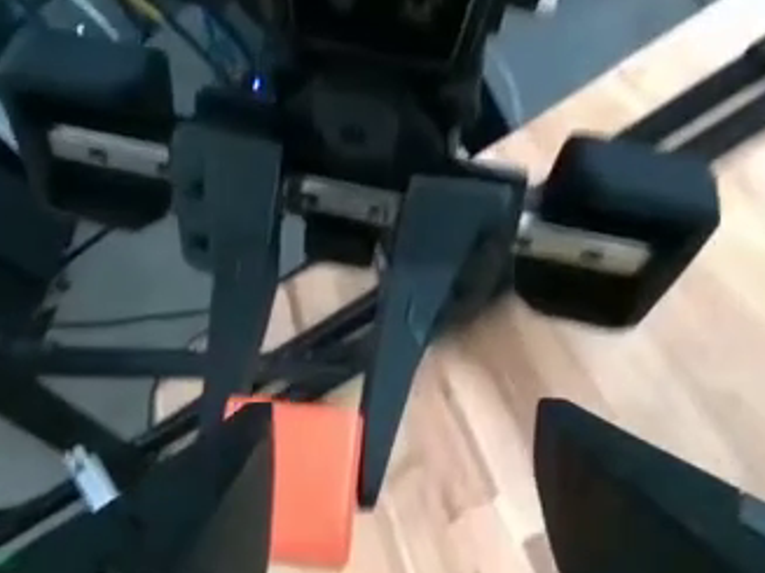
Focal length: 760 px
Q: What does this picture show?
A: Black robot gripper parts are shown close up, with an orange-red block by the fingers and a wooden surface behind.
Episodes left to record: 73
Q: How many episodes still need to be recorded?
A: There are 73 episodes left to record.
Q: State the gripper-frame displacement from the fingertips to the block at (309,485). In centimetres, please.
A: left: 1.8, down: 4.0, forward: 4.5
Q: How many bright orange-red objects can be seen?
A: Just one.
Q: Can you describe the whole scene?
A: Dark mechanical parts fill much of the slightly blurry view, with two long tapering fingers pointing down near an orange-red block. A light wooden surface made of strips lies on the right and below, while cables and black bars run across a grey area on the left.
